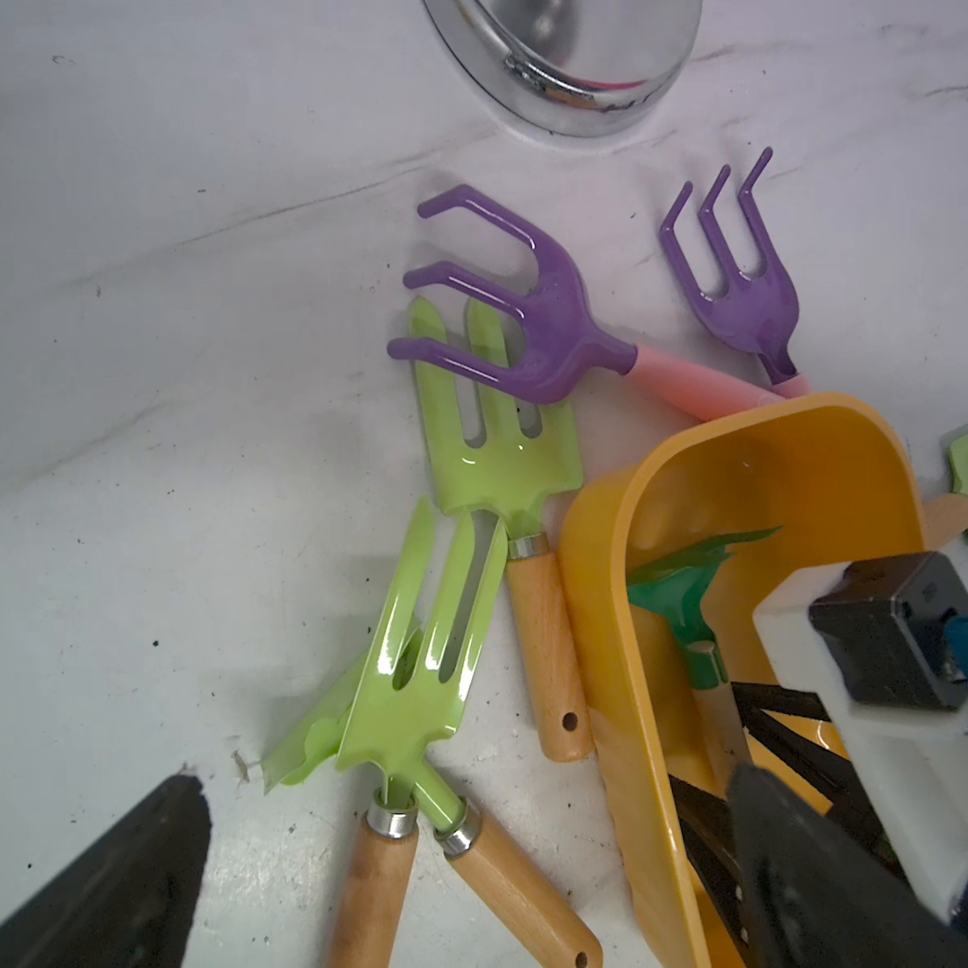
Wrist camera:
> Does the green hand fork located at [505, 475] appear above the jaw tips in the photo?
yes
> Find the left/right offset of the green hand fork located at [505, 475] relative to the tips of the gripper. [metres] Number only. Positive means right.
0.023
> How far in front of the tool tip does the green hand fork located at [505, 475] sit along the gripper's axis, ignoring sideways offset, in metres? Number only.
0.150
